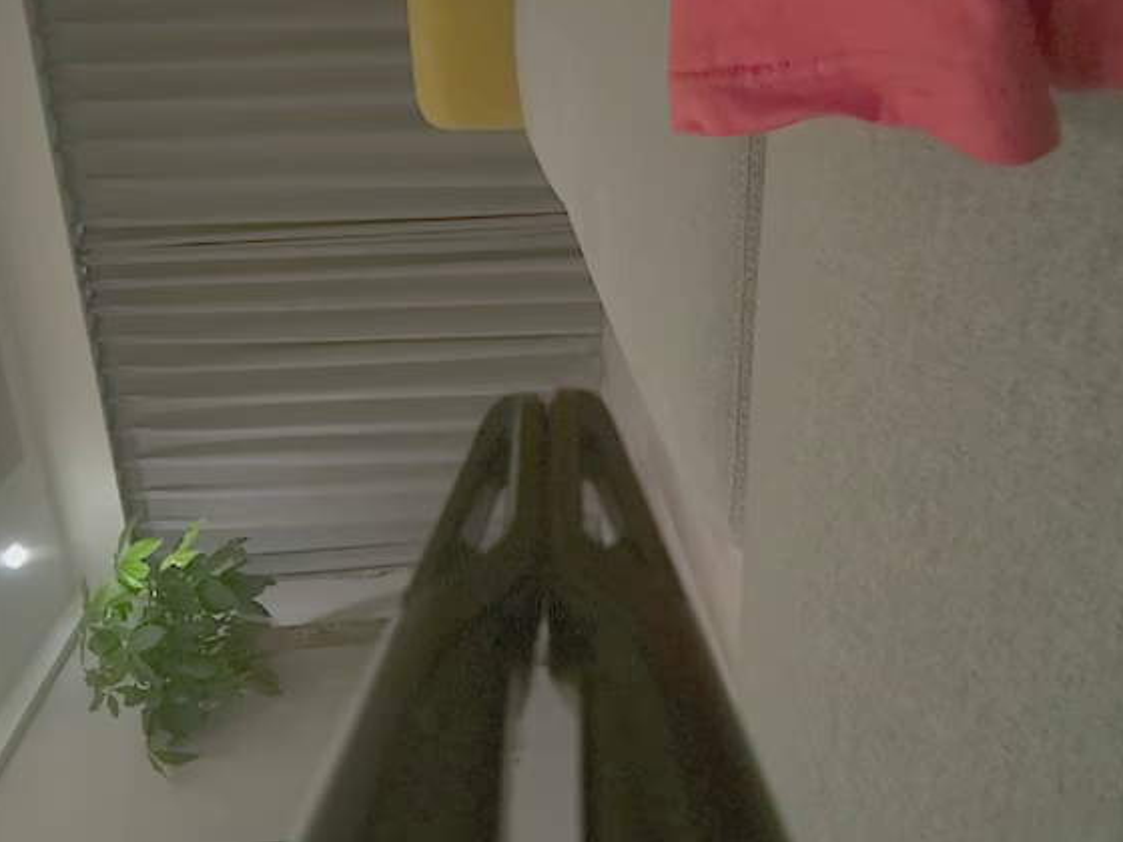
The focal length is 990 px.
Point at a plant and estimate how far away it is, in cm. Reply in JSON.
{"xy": [175, 618], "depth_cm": 344.1}
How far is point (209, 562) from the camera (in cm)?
353.3
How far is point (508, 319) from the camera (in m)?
4.028
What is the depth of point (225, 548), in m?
3.553
